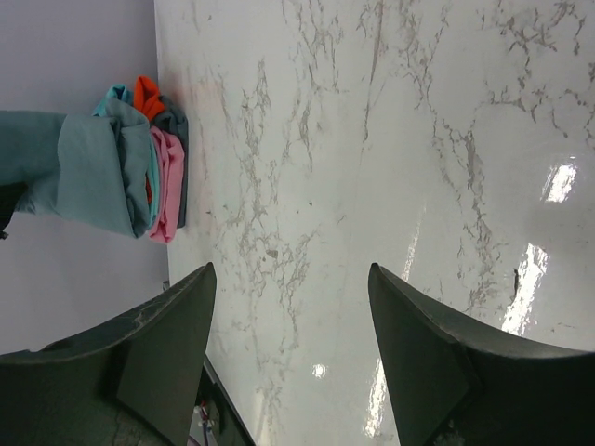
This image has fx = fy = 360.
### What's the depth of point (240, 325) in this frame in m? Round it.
about 0.48 metres

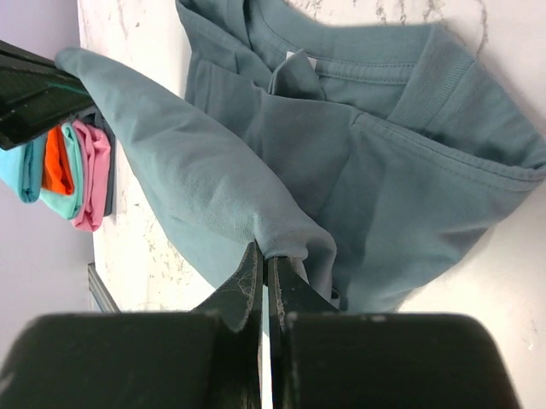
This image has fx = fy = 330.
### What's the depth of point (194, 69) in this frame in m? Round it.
about 0.31 metres

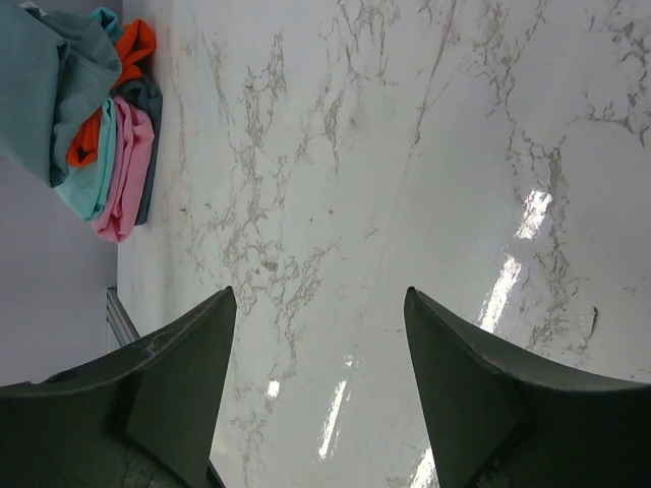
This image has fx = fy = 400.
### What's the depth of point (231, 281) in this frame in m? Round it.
about 0.40 metres

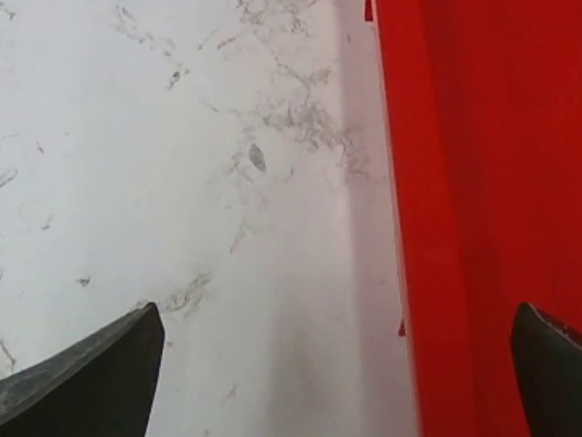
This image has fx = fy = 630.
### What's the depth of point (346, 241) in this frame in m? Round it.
about 0.24 metres

